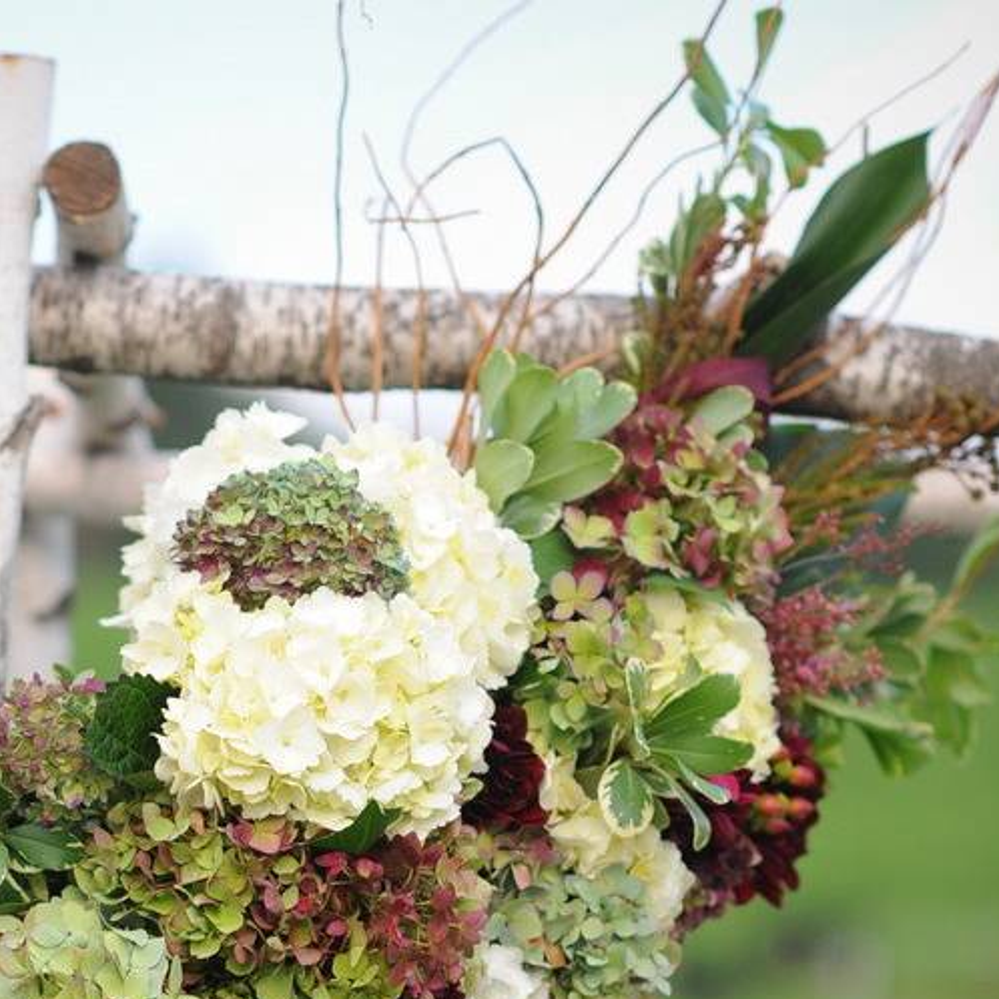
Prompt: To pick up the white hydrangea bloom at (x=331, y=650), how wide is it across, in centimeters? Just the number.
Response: 19.5

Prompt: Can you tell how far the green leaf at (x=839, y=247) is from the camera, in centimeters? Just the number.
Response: 118.5

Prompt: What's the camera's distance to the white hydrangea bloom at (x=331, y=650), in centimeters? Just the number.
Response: 91.0

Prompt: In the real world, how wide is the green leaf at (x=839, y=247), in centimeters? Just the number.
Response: 4.5

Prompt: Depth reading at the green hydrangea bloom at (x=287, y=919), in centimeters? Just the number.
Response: 91.2

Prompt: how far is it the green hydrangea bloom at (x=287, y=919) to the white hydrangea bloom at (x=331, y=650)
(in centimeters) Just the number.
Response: 12.1

